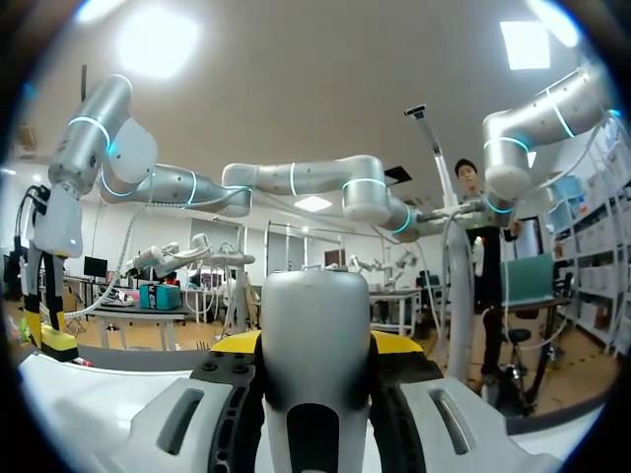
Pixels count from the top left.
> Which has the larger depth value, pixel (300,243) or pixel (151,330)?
pixel (300,243)
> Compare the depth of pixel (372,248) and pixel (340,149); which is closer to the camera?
pixel (340,149)
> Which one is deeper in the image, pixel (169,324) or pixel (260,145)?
pixel (260,145)
